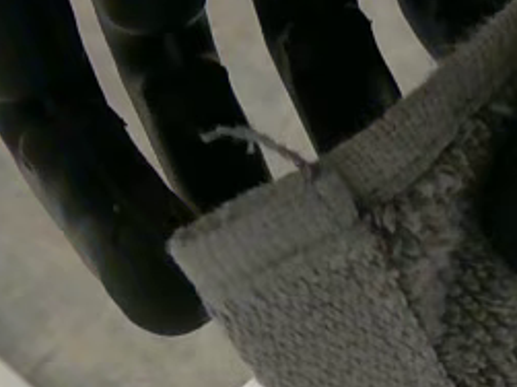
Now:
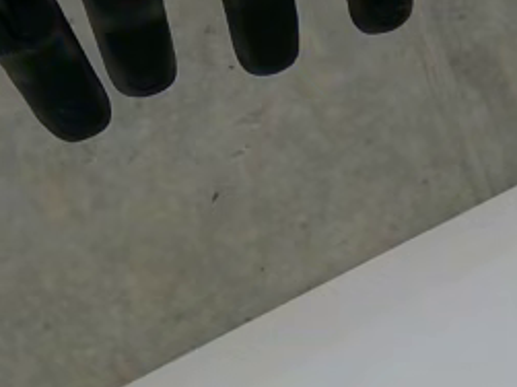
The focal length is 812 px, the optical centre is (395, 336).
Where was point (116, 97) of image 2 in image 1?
[261, 79]
